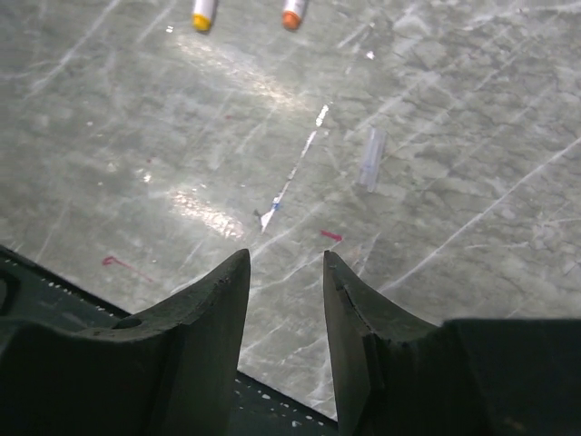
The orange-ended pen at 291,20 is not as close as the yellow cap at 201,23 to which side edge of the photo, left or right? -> Left
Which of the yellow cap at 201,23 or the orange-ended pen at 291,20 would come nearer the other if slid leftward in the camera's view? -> The orange-ended pen
